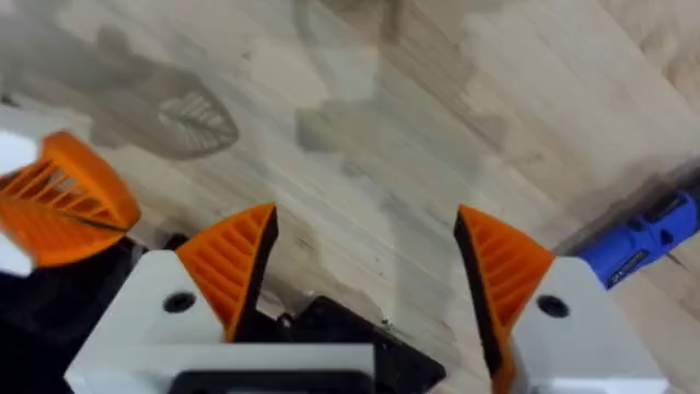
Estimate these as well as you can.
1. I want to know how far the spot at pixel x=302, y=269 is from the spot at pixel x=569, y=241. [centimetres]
29.0cm.
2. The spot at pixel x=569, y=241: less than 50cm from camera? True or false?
True.
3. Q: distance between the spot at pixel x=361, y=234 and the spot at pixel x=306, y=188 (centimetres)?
7.8cm.
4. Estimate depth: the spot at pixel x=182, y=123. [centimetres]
36.9cm.
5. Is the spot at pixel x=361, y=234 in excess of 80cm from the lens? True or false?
False.
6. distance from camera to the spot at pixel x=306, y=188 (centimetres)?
39.9cm.
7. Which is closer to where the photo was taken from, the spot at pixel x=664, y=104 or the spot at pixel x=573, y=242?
The spot at pixel x=664, y=104.
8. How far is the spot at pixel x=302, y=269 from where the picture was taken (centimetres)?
45.0cm.
